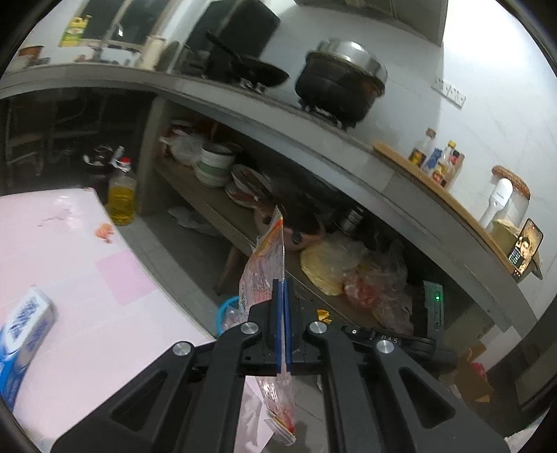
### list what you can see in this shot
gripper, kitchen counter, pans, stacked bowls, bottles, plastic bags, patterned cloth, phone

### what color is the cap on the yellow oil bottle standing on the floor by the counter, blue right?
No, the cap on that bottle is red.

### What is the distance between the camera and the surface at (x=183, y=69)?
103.9 cm

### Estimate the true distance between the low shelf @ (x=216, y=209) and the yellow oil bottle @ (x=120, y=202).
58.8 cm

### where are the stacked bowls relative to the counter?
The stacked bowls are on the shelf under the counter.

